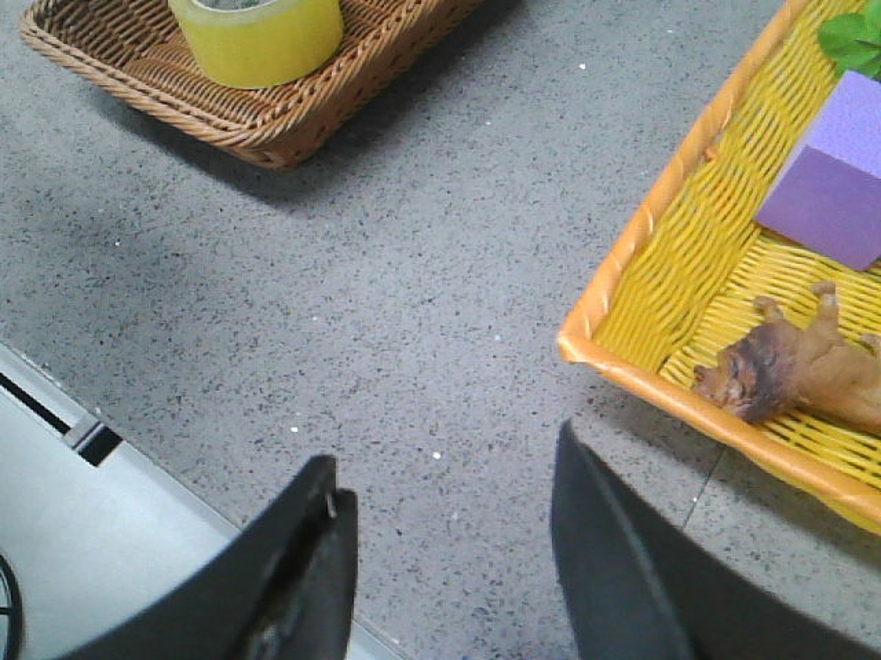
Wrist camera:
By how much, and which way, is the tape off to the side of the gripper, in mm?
118 to the left
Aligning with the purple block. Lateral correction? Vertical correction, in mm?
182 to the right; 7 up
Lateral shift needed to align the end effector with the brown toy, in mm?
143 to the right
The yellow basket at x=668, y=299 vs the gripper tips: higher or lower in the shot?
higher
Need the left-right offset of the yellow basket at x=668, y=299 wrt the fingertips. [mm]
105 to the right
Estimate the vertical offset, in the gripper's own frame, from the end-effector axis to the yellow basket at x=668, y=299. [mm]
35 down
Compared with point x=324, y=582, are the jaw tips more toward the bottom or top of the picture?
top
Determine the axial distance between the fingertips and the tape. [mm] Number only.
380
